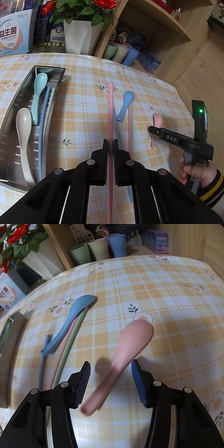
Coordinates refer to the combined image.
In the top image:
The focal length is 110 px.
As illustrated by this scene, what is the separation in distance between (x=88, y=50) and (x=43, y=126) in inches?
14.42

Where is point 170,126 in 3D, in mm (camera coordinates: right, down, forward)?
(215, 53, 343)

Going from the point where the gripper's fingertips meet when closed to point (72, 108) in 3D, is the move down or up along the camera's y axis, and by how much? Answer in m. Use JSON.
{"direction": "up", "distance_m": 0.046}

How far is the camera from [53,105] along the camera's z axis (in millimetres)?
172

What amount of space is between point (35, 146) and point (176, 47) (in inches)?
30.27

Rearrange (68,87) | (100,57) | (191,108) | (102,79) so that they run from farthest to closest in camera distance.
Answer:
(191,108) > (100,57) > (102,79) > (68,87)

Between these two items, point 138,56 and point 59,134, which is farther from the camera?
point 138,56

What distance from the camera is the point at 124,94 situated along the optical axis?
325 mm

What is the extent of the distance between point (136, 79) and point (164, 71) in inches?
11.01

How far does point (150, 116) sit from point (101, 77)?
0.692 feet

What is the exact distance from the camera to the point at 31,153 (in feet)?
0.453

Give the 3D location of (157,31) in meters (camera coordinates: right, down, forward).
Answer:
(0.348, -0.616, 0.583)

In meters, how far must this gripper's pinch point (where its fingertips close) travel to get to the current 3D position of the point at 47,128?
0.101

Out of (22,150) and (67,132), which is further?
(67,132)

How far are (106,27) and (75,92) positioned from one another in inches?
9.25

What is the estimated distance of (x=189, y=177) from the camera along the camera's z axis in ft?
0.484

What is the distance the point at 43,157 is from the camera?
0.115m

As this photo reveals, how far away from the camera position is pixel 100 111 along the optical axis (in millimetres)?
259

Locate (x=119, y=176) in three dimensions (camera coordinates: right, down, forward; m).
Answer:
(0.005, 0.043, 0.062)

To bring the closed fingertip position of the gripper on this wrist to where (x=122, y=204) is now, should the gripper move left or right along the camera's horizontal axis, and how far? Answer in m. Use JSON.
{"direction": "right", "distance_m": 0.024}

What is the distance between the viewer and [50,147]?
0.162m

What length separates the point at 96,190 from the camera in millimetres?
147

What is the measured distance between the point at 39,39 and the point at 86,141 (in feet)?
2.086

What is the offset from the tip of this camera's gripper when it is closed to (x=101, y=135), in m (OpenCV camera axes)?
(-0.021, 0.011, 0.091)

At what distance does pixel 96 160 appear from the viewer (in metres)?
0.076

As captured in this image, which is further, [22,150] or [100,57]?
[100,57]

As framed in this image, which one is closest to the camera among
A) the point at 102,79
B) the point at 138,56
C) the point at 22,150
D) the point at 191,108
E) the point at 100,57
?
the point at 22,150
